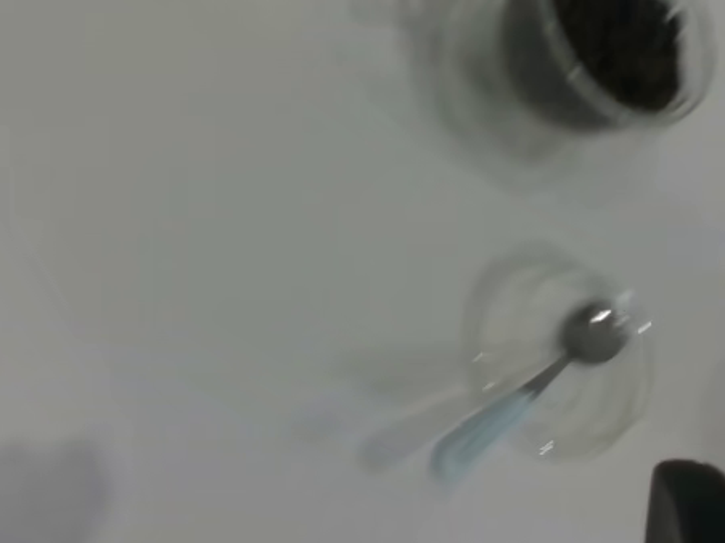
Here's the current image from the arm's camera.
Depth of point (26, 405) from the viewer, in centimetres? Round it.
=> 31 cm.
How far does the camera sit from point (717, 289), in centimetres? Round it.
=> 46 cm.
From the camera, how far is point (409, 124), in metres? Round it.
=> 0.39 m.
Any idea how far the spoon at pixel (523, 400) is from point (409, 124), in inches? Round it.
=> 5 in.
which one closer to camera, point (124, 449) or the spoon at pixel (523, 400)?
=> Point (124, 449).
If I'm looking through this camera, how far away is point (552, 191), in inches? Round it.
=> 17 in.
